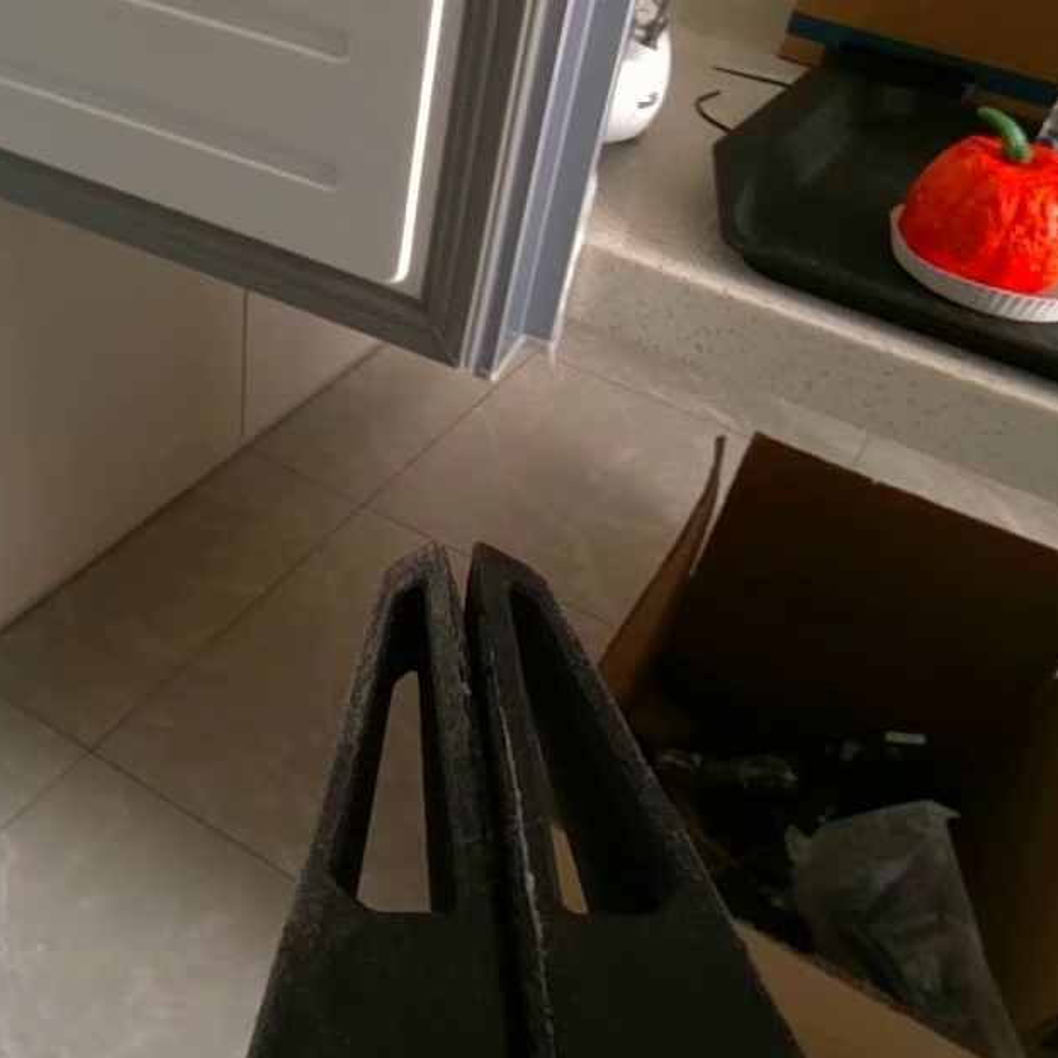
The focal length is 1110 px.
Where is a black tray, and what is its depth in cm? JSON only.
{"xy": [819, 163], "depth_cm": 59.9}
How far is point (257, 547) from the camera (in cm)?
154.1
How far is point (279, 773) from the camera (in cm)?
128.0
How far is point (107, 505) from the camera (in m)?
1.358
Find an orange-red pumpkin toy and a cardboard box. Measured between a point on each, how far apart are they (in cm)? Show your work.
Orange-red pumpkin toy: at (1001, 201), depth ≈ 47.9 cm
Cardboard box: at (849, 600), depth ≈ 119.2 cm
Offset across the image ≈ 29.7 cm
Depth offset = 119.2 - 47.9 = 71.3 cm
Distance = sqrt(offset across the image^2 + depth offset^2) = sqrt(29.7^2 + 71.3^2) = 77.2 cm
